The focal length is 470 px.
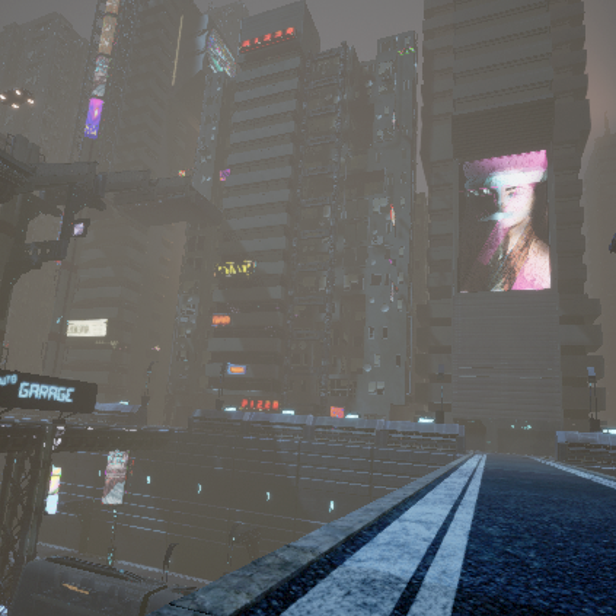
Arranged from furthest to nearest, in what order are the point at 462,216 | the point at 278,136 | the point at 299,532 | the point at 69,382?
the point at 462,216 > the point at 278,136 > the point at 299,532 > the point at 69,382

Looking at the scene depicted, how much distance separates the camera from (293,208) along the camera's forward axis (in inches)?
2276

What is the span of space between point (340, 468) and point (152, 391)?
140 feet

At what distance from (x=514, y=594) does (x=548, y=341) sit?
151 ft

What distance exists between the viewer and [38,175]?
3599 centimetres

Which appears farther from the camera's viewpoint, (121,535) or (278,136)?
(278,136)

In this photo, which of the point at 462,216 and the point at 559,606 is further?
the point at 462,216

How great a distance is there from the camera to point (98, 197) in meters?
40.3

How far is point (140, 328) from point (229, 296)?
20.2 metres

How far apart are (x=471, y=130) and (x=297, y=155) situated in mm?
20247

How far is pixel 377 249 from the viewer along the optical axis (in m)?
53.4

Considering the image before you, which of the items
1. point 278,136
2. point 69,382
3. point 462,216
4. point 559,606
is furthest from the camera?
point 462,216

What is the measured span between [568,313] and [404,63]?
1383 inches

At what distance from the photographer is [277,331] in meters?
52.7

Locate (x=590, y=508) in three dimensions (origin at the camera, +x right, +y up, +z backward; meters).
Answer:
(3.94, -2.83, -6.51)

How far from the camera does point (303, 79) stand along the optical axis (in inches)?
2456

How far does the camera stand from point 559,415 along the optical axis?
136ft

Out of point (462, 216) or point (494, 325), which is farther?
point (462, 216)

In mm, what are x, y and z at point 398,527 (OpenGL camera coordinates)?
(820, -2023, -4181)

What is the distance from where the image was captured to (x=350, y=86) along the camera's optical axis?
199ft

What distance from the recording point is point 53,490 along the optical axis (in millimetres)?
30717

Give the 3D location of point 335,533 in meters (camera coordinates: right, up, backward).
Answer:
(0.21, -1.77, -3.55)

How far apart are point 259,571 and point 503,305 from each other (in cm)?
4720
